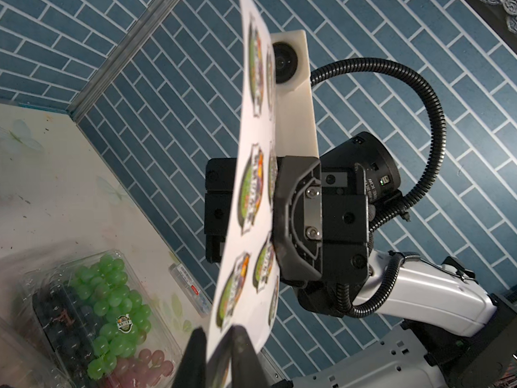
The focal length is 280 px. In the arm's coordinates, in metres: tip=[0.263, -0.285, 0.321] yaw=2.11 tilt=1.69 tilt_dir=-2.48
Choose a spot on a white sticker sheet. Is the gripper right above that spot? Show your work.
White sticker sheet: pixel (257, 292)
Spot straight below the gripper: below the image
Error right in the image ≈ 0.008 m
Error up in the image ≈ 0.014 m
Image right, in the arm's axes = (cos(yaw), sin(yaw)) = (cos(2.11), sin(2.11)) = (-0.513, 0.858)
Image up, in the arm's axes = (-sin(yaw), cos(yaw)) = (-0.858, -0.513)
Move = error right × image right + error up × image up = 0.008 × (-0.513, 0.858) + 0.014 × (-0.858, -0.513) = (-0.016, 0.000) m
Target = tip + move = (0.263, -0.285) + (-0.016, 0.000) = (0.247, -0.285) m
Length of the move = √((-0.016)² + 0.000²) = 0.016 m
Lined up (within 0.02 m)? 0.016 < 0.02, so yes
